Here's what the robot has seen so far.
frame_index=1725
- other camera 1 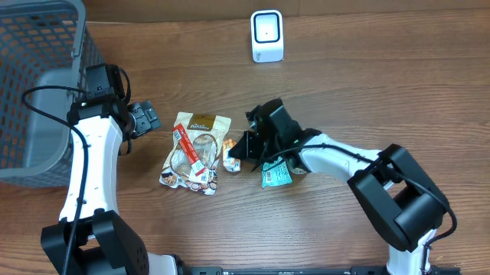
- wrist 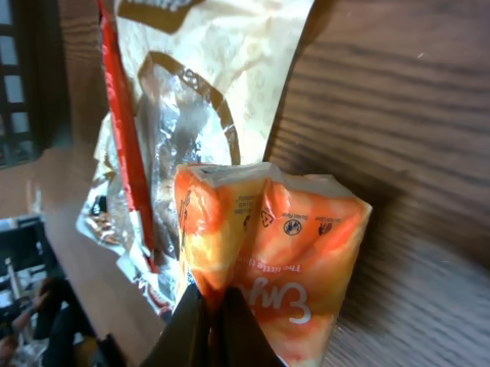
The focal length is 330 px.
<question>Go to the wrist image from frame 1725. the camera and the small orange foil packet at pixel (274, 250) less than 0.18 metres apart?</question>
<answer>Yes</answer>
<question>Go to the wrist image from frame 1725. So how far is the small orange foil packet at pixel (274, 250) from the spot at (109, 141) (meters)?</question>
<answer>0.168</answer>
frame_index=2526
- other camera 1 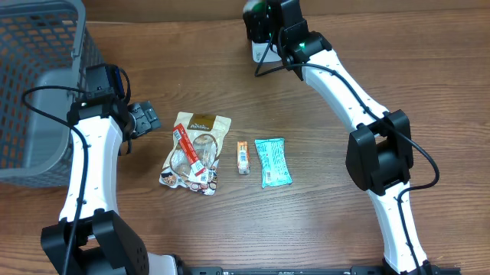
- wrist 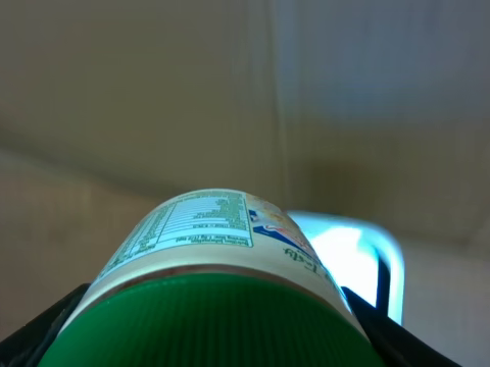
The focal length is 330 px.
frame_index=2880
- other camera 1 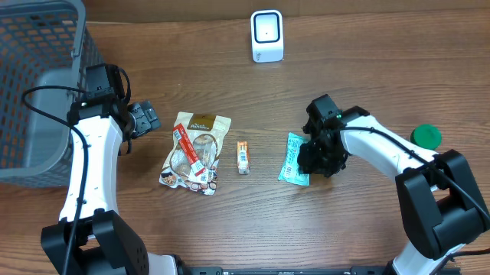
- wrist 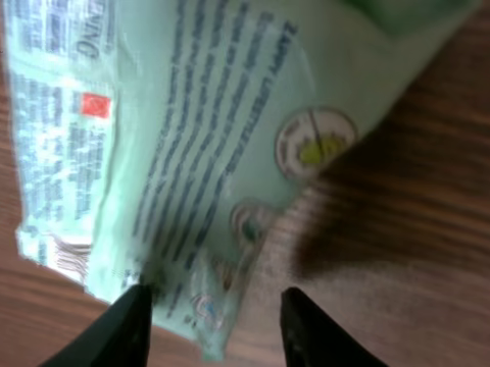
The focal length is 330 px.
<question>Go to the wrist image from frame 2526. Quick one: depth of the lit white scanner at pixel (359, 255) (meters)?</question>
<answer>0.205</answer>
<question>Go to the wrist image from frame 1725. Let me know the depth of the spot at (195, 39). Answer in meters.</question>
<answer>0.117</answer>
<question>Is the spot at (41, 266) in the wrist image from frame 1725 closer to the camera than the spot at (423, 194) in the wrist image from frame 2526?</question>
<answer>No</answer>
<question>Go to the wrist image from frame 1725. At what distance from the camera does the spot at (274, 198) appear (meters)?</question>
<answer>0.089</answer>
